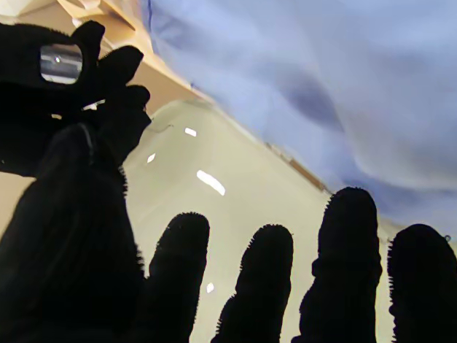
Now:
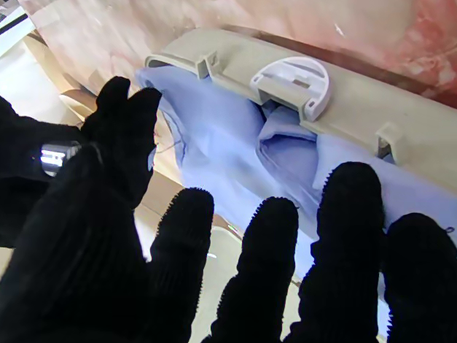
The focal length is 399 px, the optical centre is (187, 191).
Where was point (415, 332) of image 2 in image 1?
on the gripper
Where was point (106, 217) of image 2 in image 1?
on the gripper
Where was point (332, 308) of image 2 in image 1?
on the gripper
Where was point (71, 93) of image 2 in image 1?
out of view
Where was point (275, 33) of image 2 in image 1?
out of view
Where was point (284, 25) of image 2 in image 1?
out of view
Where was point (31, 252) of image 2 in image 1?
on the gripper
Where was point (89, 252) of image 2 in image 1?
on the gripper
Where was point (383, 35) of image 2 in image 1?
out of view
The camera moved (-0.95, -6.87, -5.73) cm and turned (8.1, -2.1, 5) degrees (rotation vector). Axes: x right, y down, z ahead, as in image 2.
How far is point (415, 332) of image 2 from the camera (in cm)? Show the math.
In image 1: it moves with the camera, so can't triangulate
Estimated depth: about 9.6 cm
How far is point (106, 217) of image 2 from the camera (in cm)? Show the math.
In image 1: it moves with the camera, so can't triangulate
Estimated depth: about 7.5 cm
